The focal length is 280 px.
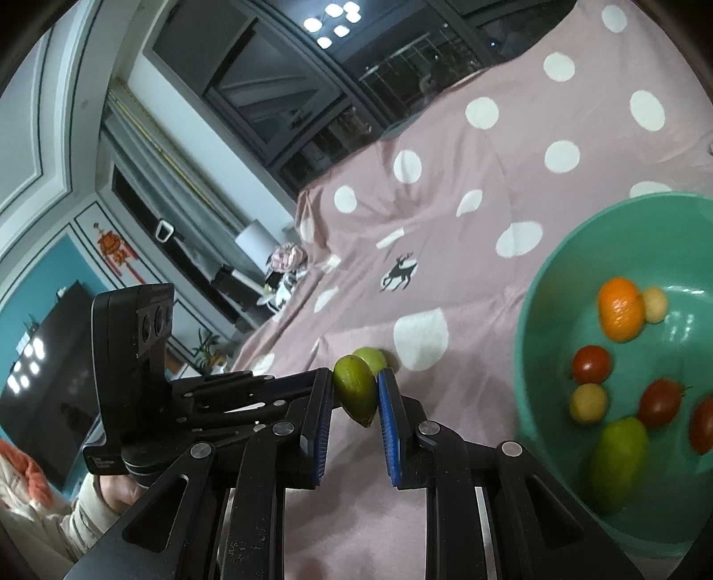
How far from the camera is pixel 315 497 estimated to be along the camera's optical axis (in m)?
0.215

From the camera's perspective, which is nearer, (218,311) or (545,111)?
(545,111)

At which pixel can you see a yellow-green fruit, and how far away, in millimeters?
(357, 395), 110 millimeters

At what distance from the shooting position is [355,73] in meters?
0.888

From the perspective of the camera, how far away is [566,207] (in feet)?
0.841

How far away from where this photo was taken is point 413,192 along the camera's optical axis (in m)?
0.542

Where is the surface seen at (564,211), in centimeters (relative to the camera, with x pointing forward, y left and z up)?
(25.5, -26.2, 11.7)

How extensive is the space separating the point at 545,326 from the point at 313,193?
26.64 inches

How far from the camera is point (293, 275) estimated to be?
0.852m

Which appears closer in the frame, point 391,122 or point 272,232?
point 391,122

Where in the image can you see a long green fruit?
(617, 464)

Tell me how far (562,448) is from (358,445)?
18.4 cm

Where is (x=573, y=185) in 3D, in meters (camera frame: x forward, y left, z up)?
(0.263, -0.303, 0.164)

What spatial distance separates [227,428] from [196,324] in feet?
8.480

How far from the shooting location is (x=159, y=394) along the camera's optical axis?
133mm

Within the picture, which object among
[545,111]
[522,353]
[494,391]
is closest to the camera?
[522,353]

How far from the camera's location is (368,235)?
0.654 m

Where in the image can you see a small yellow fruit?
(654, 304)

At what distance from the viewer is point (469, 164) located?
44.1 centimetres

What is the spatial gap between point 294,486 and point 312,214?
2.317 ft

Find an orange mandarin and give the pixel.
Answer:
[620,315]
